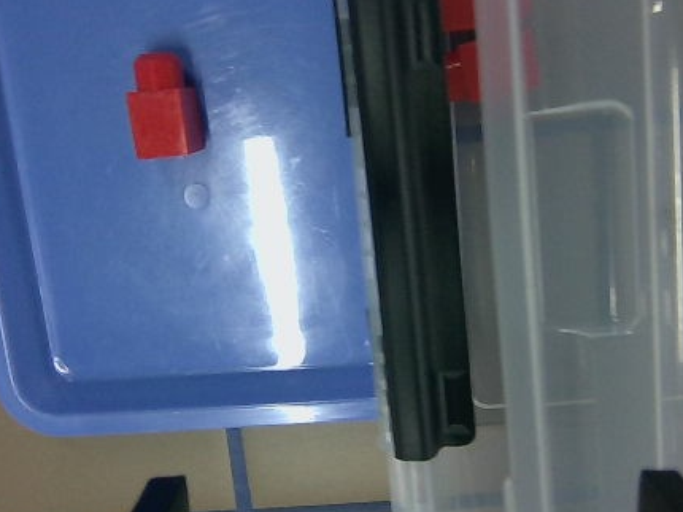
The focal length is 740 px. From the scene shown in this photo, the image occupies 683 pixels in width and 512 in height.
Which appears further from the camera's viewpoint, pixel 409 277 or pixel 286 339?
pixel 286 339

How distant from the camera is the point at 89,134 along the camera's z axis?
1.446ft

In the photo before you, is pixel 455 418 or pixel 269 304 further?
pixel 269 304

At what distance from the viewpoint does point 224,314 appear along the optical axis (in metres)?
0.463

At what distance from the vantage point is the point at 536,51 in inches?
16.21

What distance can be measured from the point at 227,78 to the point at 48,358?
211 mm

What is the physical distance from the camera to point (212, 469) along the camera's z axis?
0.491m

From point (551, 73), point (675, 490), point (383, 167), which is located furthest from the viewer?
point (551, 73)

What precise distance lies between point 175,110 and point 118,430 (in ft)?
0.659

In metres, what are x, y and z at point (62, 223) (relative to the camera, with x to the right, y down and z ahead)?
(-0.171, -0.020, 0.455)

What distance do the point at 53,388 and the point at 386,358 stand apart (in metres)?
0.279

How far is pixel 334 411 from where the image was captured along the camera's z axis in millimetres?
450

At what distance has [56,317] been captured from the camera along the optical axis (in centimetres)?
46.9

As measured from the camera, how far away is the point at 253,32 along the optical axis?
420 mm

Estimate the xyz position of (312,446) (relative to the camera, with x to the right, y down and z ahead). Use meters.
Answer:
(-0.019, 0.123, 0.482)

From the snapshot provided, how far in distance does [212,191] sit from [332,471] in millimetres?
197

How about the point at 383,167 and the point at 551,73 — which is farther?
the point at 551,73

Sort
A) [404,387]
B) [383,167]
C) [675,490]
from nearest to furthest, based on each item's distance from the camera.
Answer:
[675,490] < [383,167] < [404,387]

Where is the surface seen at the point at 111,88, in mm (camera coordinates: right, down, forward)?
(-136, -99, 434)

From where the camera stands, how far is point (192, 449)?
0.488 meters

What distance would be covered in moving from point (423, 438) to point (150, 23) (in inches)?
11.22

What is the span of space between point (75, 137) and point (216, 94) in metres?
0.090

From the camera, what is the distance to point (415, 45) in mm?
253
